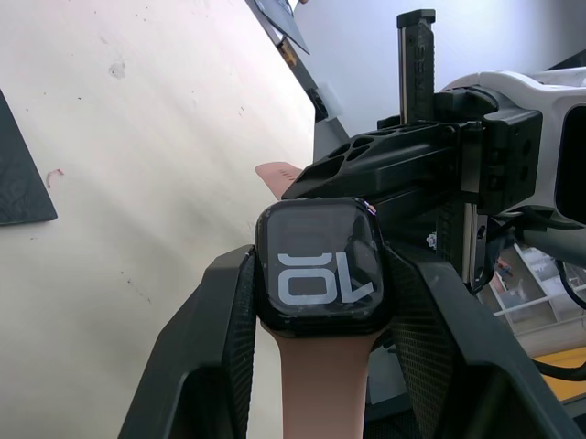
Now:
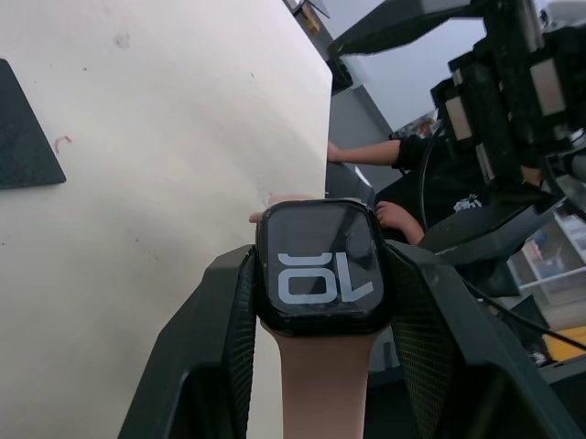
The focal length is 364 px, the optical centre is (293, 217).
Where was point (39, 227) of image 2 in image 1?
[27, 269]
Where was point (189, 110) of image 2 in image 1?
[182, 143]
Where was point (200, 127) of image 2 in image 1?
[194, 161]
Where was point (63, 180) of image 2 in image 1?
[54, 217]
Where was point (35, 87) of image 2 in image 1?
[28, 117]
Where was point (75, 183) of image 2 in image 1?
[66, 220]
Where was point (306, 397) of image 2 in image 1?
moved
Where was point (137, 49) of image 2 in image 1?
[133, 80]
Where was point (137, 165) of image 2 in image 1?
[131, 201]
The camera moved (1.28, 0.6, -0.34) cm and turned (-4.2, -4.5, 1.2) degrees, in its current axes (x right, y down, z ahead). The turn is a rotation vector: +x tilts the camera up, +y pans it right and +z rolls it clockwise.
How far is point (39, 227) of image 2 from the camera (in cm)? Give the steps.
Same point in image 1: (27, 269)
Lens distortion: small
Corrected for the turn = (27, 269) rotated by (4.2, 4.5, -1.2) degrees = (71, 245)
Shift in x = 71 - 39 = 32 px
Pixels from centre = 71 - 293 = -222 px
Depth = (focal length * move right - pixels from centre * move ahead) / shift = (364 * 1.28 - (-222) * (-0.34)) / 32 = (465.92 - 75.48) / 32 = 390.44 / 32 = 12.2 cm
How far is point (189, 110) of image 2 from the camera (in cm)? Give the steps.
Same point in image 1: (182, 143)
Lens distortion: small
Corrected for the turn = (182, 143) rotated by (4.2, 4.5, -1.2) degrees = (209, 119)
Shift in x = 209 - 189 = 20 px
Pixels from centre = 209 - 293 = -84 px
Depth = (focal length * move right - pixels from centre * move ahead) / shift = (364 * 1.28 - (-84) * (-0.34)) / 20 = (465.92 - 28.56) / 20 = 437.36 / 20 = 21.9 cm
